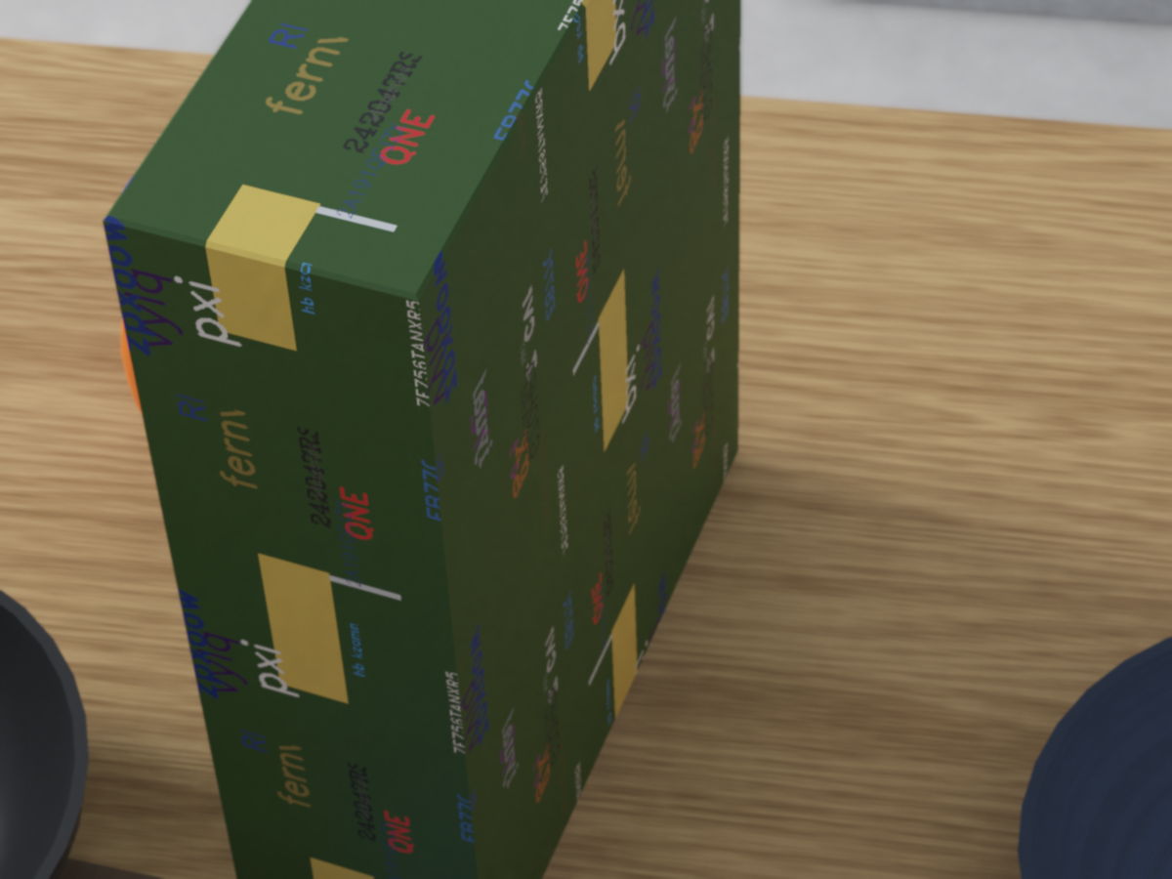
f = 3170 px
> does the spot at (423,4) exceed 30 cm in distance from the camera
yes
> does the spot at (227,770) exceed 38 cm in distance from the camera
yes
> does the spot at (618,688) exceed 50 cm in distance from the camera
yes
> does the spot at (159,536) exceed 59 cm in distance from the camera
yes
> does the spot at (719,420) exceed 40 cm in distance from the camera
yes
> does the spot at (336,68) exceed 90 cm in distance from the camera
no
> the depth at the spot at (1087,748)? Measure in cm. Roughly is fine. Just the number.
71
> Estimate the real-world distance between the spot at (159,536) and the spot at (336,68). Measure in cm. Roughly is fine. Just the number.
24
